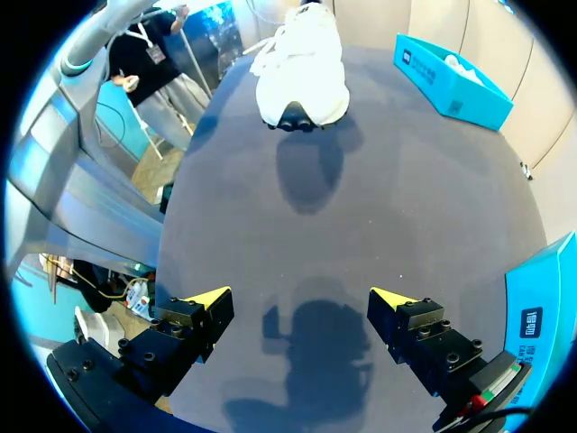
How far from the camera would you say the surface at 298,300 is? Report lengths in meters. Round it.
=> Its depth is about 0.23 meters.
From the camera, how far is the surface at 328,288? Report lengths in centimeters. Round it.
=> I'd say 23 centimeters.
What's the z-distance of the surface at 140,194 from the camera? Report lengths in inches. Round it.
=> Roughly 21 inches from the viewpoint.
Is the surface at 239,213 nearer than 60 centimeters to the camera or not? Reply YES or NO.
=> YES.
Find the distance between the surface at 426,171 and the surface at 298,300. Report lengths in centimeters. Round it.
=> Just about 30 centimeters.
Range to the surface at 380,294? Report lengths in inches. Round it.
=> It's about 4 inches away.
